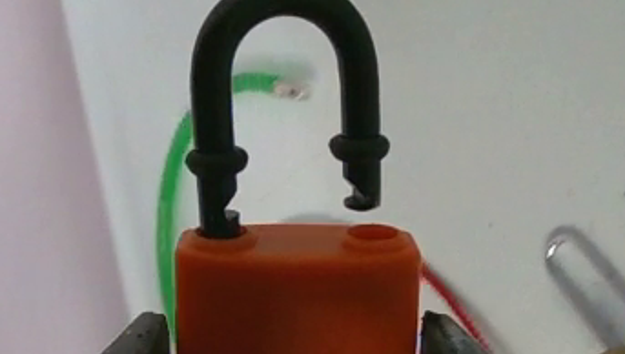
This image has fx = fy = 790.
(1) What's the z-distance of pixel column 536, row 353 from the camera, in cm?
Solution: Approximately 36 centimetres.
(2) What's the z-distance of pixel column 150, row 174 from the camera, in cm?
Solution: Approximately 68 centimetres.
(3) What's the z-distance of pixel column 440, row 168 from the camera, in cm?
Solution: Approximately 40 centimetres.
